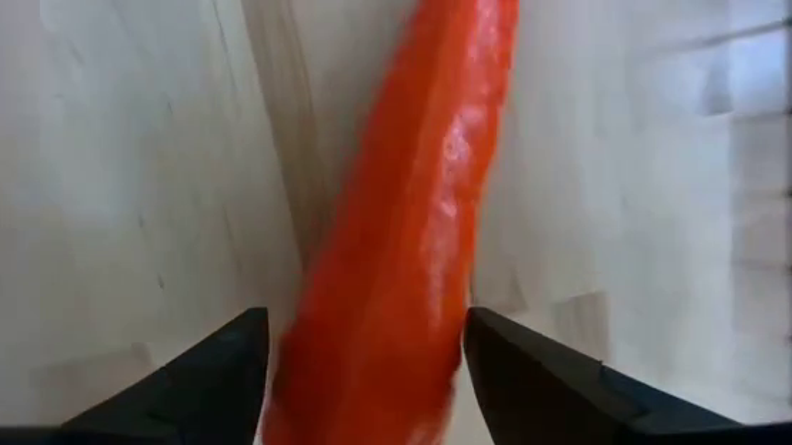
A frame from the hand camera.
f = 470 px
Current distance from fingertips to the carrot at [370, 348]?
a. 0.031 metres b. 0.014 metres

b

